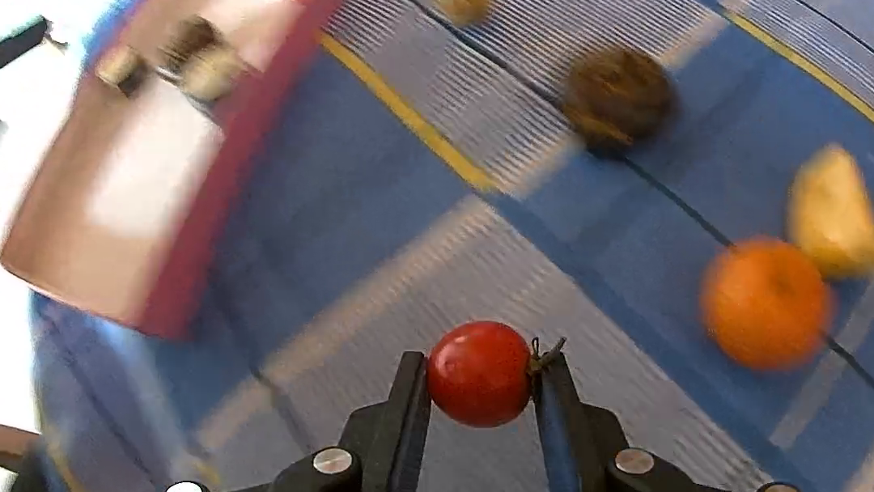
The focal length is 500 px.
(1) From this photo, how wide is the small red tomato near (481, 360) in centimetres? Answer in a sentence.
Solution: It measures about 2.3 cm.
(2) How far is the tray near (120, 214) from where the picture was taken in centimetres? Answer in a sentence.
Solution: The camera is 22.2 cm from the tray near (120, 214).
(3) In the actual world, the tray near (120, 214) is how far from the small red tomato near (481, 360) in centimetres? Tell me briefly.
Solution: 23.2 cm or so.
